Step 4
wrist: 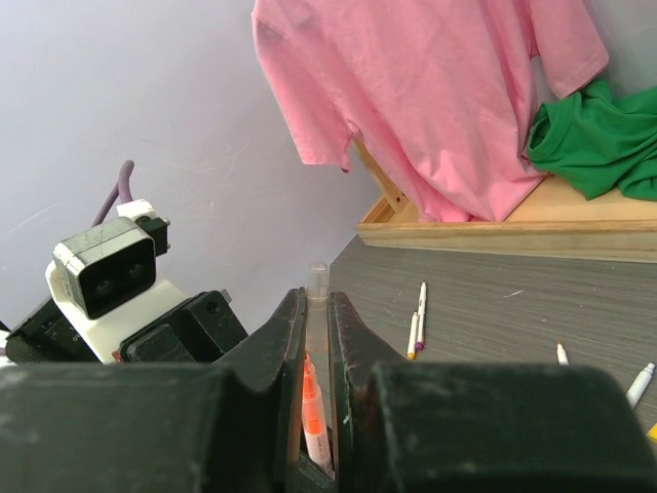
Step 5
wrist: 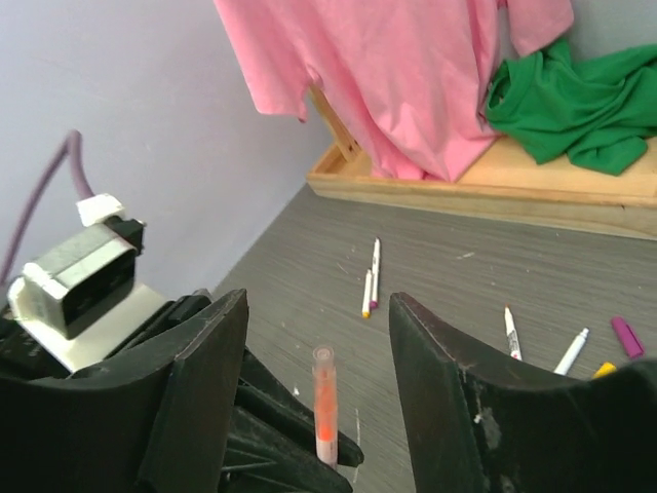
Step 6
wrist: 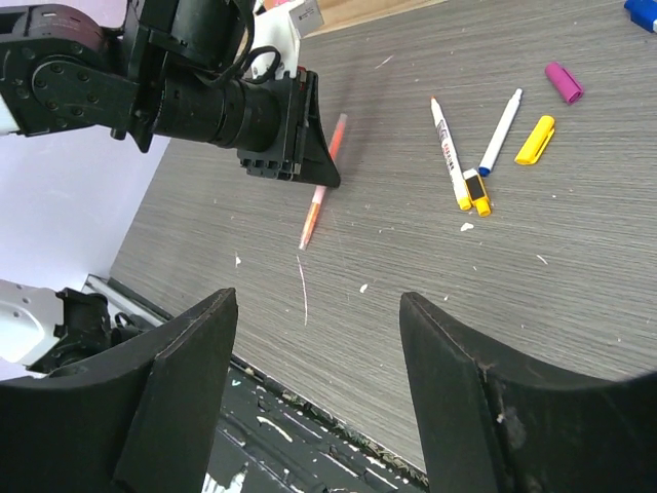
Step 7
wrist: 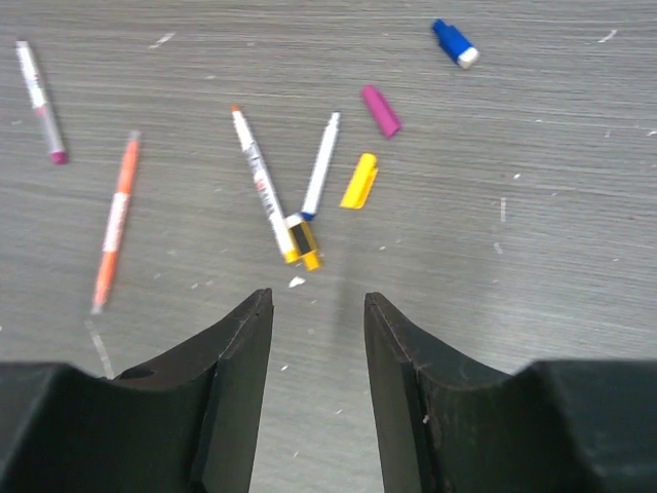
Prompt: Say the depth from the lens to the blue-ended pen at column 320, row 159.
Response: 11.7 in

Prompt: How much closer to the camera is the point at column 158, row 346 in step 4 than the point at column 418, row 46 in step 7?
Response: 3.8 in

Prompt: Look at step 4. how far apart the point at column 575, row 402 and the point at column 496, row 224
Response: 22.8 in

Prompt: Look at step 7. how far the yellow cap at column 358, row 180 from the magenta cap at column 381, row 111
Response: 2.1 in

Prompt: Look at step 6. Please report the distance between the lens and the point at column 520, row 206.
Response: 12.4 in

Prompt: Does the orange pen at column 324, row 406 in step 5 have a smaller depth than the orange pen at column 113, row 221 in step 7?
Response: yep

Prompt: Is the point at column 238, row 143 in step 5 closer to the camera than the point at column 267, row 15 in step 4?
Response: nope

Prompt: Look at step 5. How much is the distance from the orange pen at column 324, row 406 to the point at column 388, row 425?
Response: 12.5 in

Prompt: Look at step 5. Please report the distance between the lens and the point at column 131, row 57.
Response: 25.8 in

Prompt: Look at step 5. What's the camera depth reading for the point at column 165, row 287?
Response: 30.6 in

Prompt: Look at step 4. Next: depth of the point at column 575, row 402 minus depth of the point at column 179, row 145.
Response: -28.2 in

